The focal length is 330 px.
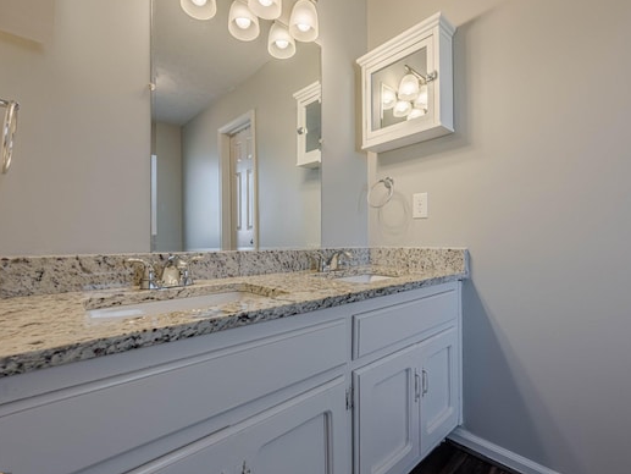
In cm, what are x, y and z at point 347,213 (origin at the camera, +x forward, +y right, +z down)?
(175, 17, -13)

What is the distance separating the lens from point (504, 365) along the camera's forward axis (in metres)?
1.30

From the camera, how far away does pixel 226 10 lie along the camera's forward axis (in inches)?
51.7

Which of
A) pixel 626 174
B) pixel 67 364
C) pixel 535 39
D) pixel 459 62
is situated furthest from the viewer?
pixel 459 62

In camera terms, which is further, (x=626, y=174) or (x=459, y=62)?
(x=459, y=62)

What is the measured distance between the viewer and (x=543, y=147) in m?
1.19

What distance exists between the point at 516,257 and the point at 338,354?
856mm

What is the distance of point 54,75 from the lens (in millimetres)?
970

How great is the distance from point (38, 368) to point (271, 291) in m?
0.61

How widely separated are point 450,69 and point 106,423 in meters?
1.67

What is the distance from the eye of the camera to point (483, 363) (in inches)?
53.7

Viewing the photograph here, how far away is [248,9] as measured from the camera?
4.46ft

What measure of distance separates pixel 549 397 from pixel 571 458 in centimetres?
20

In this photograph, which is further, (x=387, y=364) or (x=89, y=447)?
(x=387, y=364)

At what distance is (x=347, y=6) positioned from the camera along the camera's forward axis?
1762 mm

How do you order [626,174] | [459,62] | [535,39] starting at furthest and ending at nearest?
1. [459,62]
2. [535,39]
3. [626,174]

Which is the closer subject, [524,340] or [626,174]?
[626,174]

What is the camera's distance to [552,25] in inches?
46.6

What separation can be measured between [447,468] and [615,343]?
78cm

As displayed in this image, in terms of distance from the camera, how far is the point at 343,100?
69.0 inches

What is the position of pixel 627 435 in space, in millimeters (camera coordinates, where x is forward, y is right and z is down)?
(1028, 1015, 644)

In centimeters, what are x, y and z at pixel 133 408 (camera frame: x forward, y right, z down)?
(55, -30, 28)

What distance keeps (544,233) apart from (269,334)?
1.09m
